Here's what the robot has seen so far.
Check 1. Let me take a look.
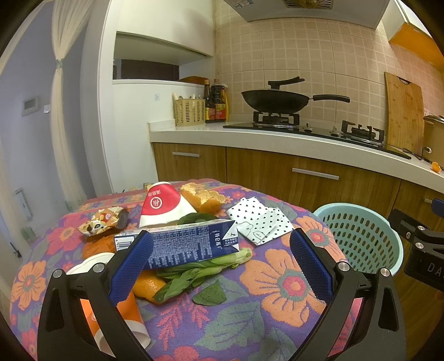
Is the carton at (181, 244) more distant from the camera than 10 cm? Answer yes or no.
Yes.

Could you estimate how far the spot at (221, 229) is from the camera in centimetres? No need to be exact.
~18 cm.

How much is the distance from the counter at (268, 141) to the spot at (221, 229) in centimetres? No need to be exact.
~37 cm.

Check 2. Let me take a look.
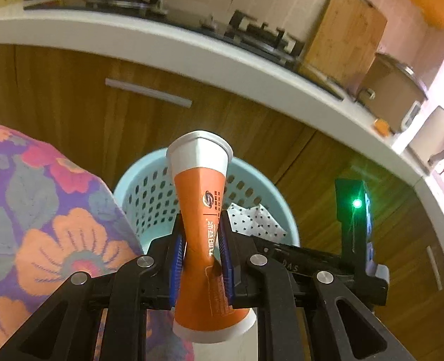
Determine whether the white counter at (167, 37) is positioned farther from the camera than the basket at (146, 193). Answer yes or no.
No.

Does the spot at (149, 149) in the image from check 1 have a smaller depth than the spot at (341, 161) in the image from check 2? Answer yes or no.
No.

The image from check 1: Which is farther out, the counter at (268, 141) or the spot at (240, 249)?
The counter at (268, 141).

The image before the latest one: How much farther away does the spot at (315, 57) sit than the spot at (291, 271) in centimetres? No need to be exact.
~51 cm.

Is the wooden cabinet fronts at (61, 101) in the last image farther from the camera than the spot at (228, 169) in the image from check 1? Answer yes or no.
No.

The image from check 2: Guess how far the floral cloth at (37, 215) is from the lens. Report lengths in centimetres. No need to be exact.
~13 cm.

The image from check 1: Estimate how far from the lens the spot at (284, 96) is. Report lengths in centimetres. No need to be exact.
~58 cm.

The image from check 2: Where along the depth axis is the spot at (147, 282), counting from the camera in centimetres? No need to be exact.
~7 cm.

